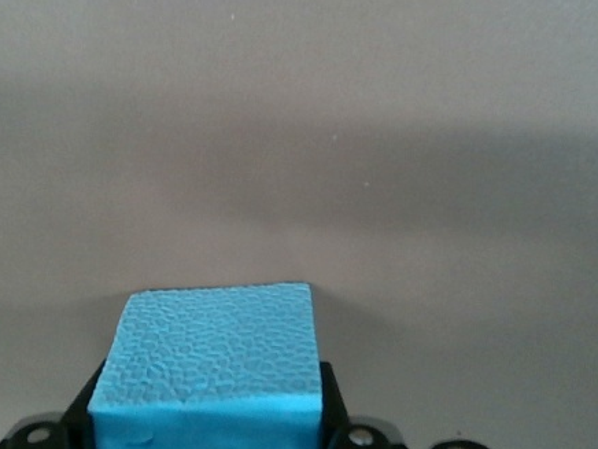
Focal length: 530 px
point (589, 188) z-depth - 17.0 cm.
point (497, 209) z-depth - 17.1 cm.
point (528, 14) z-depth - 15.2 cm.
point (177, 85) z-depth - 15.3 cm.
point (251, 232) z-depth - 16.9 cm.
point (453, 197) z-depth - 16.9 cm.
